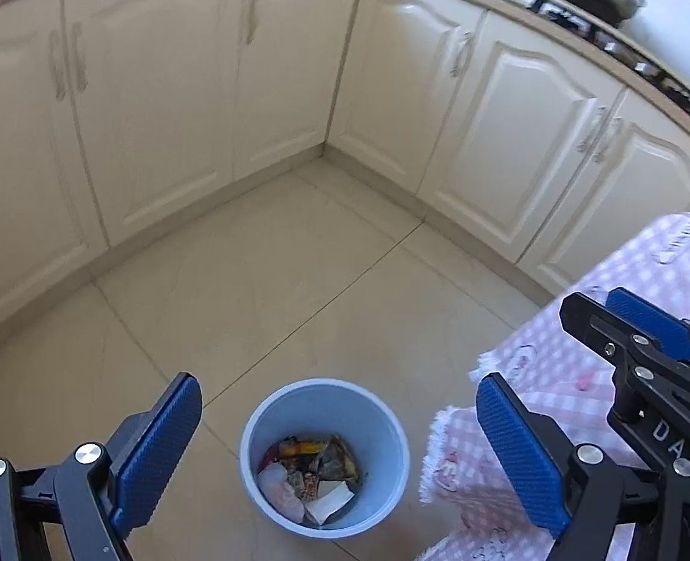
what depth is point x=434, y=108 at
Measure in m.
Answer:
Around 1.030 metres
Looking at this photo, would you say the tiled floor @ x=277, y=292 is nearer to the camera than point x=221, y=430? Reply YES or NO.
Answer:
NO
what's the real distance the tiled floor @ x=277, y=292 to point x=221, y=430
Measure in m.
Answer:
Around 0.398 metres
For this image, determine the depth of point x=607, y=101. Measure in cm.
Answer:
Around 68.3 centimetres
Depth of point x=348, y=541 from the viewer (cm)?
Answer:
Around 62.6 centimetres
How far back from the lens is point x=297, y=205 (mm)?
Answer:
Around 1223 millimetres
